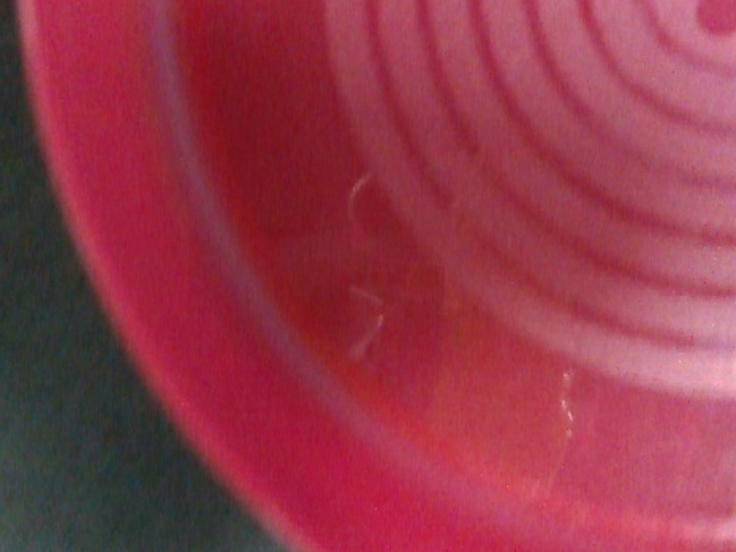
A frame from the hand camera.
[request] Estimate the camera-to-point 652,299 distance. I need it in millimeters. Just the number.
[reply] 132
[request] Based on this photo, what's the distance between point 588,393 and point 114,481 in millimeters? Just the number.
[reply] 66
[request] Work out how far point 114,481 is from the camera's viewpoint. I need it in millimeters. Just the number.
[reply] 134
